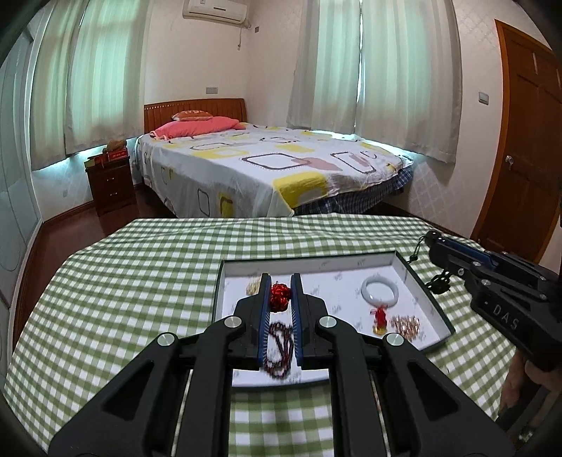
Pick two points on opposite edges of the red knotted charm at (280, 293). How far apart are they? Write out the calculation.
True size ~ 1.7 cm
Edge pixels: (278, 312), (282, 283)
Size in the image = sqrt((282 - 278)**2 + (312 - 283)**2) = 29 px
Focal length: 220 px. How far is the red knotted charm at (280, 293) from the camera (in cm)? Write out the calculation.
Depth = focal length * true size / size in the image = 220 * 1.7 / 29 = 12.9 cm
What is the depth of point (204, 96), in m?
2.181
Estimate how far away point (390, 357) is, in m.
0.056
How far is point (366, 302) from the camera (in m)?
0.313
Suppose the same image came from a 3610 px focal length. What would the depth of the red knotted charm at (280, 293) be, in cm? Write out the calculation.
Depth = focal length * true size / size in the image = 3610 * 1.7 / 29 = 211.6 cm
